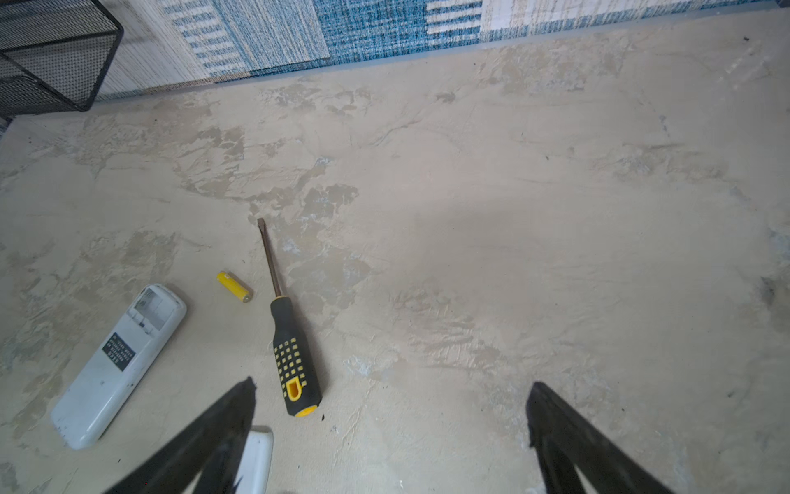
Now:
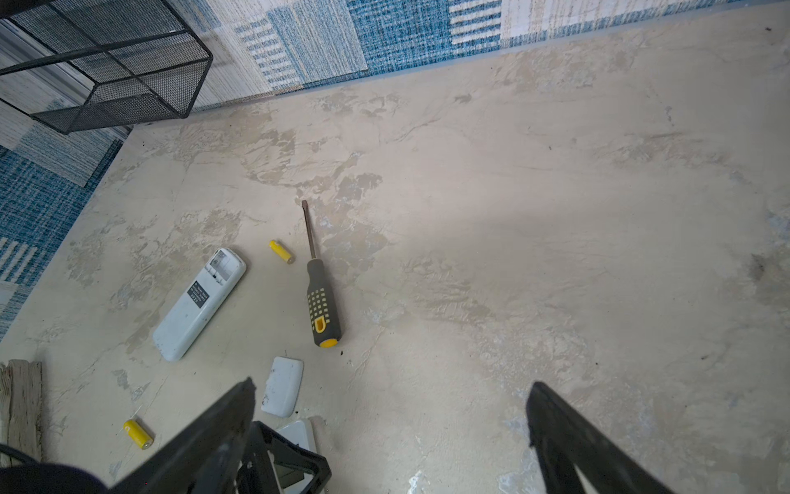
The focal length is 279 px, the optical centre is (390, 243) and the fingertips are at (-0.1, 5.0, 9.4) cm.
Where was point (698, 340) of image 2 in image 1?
[722, 375]
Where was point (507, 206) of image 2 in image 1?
[507, 225]
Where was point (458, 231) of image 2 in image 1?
[454, 256]
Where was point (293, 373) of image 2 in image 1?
[260, 451]
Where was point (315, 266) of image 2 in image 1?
[282, 308]
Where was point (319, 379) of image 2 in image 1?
[296, 456]
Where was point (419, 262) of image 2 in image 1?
[412, 295]
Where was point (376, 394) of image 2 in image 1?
[372, 469]
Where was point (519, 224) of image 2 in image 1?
[522, 247]
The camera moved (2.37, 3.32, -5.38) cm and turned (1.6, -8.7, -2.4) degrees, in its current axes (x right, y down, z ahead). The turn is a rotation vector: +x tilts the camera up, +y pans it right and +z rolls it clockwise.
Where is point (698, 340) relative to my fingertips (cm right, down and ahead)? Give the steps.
Match in image 1: (722, 375)
Lens distortion: small
With the camera's turn undone = (722, 375) rotated by (-1.6, 8.7, 2.4) degrees = (848, 436)
Disparity in x = 848 − 698 = 150 px
Pixels from centre = 848 − 390 = 458 px
Depth = (focal length × move right − pixels from centre × move ahead) / disparity = (279 × 2.37 − 458 × (-5.38)) / 150 = (661.23 − (-2464.04)) / 150 = 3125.27 / 150 = 20.8 cm
Right of the camera ≈ 23.0 cm
Down from the camera ≈ 6.8 cm
Offset = (right, down, depth) − fingertips = (23.0, 6.8, 20.8) − (-0.1, 5.0, 9.4) = (23.1, 1.8, 11.4) cm
Is that point where the fingertips would close? no
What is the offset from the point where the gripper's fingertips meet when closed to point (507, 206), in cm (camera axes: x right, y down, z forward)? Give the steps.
Match in image 1: (507, 225)
Lens distortion: small
With the camera's turn undone = (507, 225) rotated by (-1.6, 8.7, 2.4) degrees = (561, 238)
Disparity in x = 561 − 507 = 54 px
Pixels from centre = 561 − 390 = 171 px
Depth = (focal length × move right − pixels from centre × move ahead) / disparity = (279 × 2.37 − 171 × (-5.38)) / 54 = (661.23 − (-919.98)) / 54 = 1581.21 / 54 = 29.3 cm
Right of the camera ≈ 12.3 cm
Down from the camera ≈ -3.6 cm
Offset = (right, down, depth) − fingertips = (12.3, -3.6, 29.3) − (-0.1, 5.0, 9.4) = (12.4, -8.6, 19.9) cm
Is that point where the fingertips would close? no
